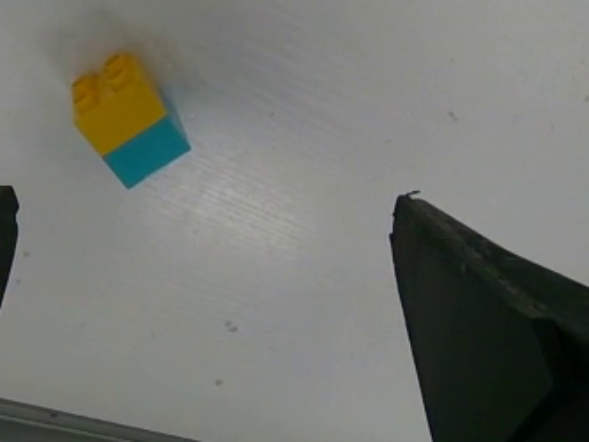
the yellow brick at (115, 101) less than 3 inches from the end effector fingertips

nope

